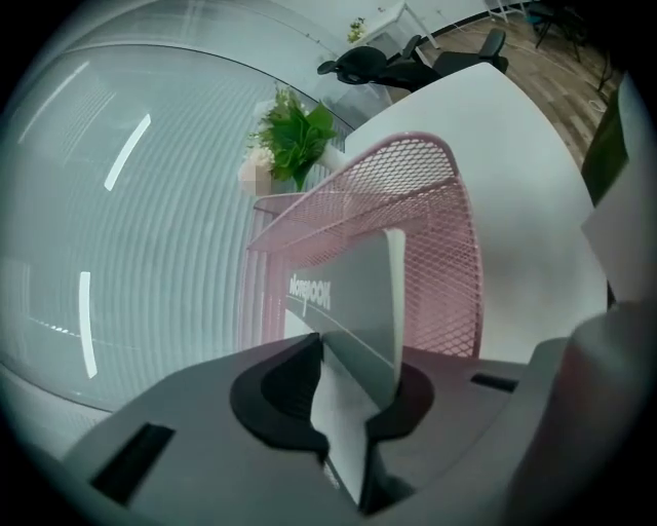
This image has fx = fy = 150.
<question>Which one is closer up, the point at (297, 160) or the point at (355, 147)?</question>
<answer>the point at (297, 160)</answer>
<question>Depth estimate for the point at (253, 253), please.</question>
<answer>29.6 cm</answer>
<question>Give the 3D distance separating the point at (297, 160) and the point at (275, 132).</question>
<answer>9.1 cm</answer>
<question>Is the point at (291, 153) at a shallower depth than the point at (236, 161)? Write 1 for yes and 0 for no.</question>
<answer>1</answer>
